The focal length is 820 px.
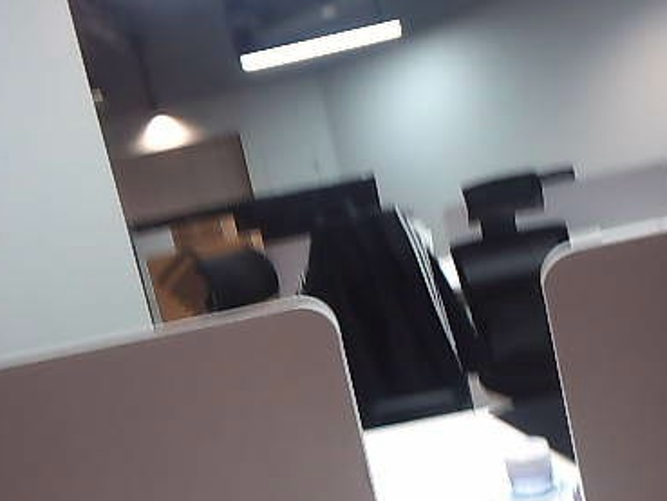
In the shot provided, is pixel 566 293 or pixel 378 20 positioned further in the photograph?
pixel 378 20

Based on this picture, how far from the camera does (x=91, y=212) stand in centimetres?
224.3

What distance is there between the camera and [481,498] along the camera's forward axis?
1066 millimetres

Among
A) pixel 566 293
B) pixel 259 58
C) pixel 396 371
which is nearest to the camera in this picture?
pixel 566 293

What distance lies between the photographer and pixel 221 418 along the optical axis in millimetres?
773

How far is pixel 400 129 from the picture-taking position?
15.457ft

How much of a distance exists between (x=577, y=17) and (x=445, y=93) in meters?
0.787

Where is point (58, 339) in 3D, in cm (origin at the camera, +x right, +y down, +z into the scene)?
(-71.0, 23.2, 218.7)

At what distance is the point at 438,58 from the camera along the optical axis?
15.092ft

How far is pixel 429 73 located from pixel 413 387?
9.531 feet

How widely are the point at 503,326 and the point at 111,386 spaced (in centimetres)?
151.0

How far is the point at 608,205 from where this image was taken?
2945mm

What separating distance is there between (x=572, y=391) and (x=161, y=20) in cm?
456.9

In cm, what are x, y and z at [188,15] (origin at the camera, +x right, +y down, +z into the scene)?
(-82.0, -133.8, 493.0)

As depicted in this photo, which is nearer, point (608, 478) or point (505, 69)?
point (608, 478)

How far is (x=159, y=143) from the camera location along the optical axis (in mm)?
4848

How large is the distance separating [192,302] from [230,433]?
1.843 m

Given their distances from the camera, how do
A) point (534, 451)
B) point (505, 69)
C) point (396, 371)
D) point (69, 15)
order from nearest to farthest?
point (534, 451) < point (396, 371) < point (69, 15) < point (505, 69)

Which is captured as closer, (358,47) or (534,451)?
(534,451)

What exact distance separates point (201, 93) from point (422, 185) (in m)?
1.386

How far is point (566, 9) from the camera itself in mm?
4277

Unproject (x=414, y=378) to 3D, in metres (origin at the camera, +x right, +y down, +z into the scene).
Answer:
(0.206, 0.326, 2.059)

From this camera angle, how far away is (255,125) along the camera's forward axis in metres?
4.941
